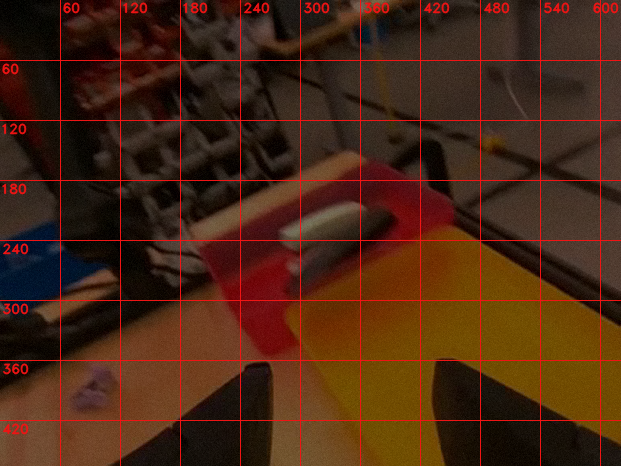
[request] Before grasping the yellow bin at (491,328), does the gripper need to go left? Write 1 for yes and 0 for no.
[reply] 0
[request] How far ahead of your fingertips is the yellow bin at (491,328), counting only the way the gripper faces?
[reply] Counting only the direction the gripper points, the yellow bin at (491,328) is ahead of the jaw tips by 13.1 inches.
